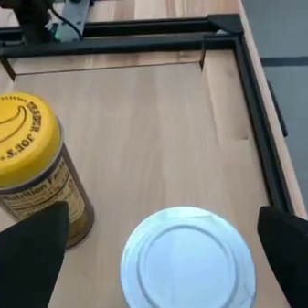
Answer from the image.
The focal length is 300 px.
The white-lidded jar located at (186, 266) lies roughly 0.020 m from the fingertips.
